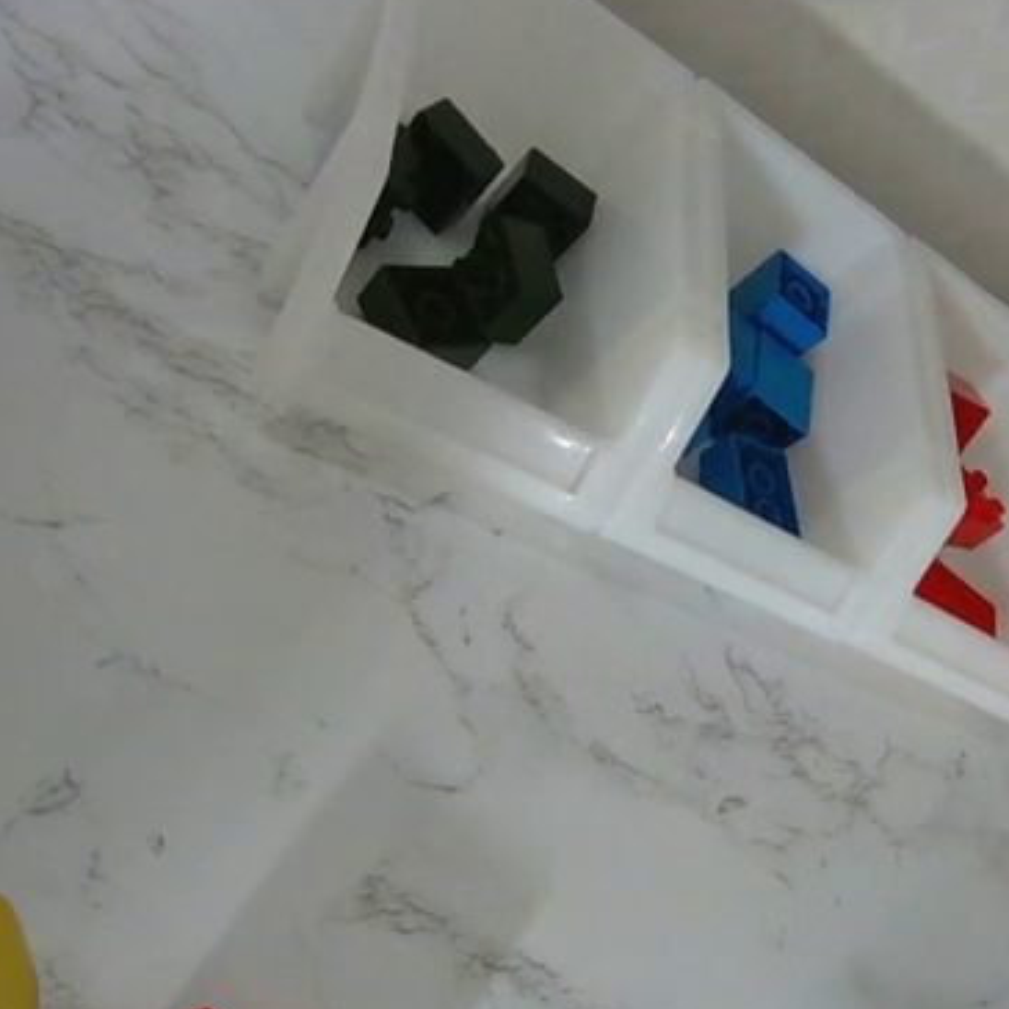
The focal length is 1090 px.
How far should the blue brick at [778, 294] move left/right, up/down and forward/back, in the camera's frame, to reach where the marble at [692, 949] is?
(A) 47 mm to the right, then 242 mm up, then 97 mm back
(B) 47 mm to the right, then 242 mm down, then 97 mm back
(C) 47 mm to the left, then 242 mm up, then 97 mm back
(D) 47 mm to the left, then 242 mm down, then 97 mm back
Answer: D
Can you tell me if the blue brick at [778, 294] is narrow enough for a gripper that opens to 20 mm?
(A) No
(B) Yes
Answer: A
